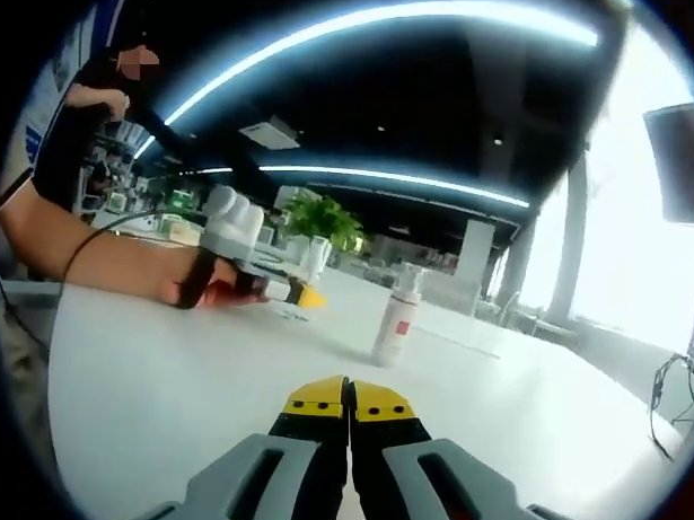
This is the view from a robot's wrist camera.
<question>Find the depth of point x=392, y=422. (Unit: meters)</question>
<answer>Approximately 0.069 m.</answer>
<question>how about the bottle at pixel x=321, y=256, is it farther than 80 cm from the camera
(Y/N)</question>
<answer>N</answer>
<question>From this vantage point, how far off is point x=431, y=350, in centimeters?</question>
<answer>The depth is 37.3 cm.</answer>
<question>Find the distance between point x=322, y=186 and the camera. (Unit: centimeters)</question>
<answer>The depth is 524.7 cm.</answer>
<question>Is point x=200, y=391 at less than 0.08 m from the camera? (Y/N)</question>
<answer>N</answer>
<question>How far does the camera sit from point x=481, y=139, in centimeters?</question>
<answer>That's 237.4 cm.</answer>
